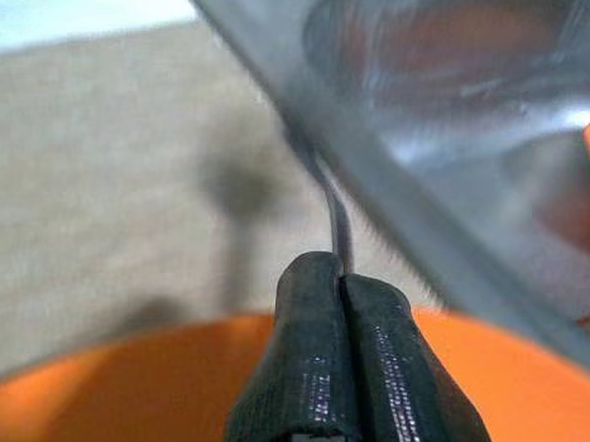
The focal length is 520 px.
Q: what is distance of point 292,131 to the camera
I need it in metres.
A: Around 0.24m.
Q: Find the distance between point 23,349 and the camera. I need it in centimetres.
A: Around 15cm.
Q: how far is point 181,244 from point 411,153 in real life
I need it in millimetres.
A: Somewhere around 343mm.
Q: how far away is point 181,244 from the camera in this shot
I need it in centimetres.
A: Point 181,244 sits about 18cm away.
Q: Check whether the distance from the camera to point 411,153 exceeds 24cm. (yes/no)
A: yes
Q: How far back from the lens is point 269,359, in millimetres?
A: Maybe 69mm.
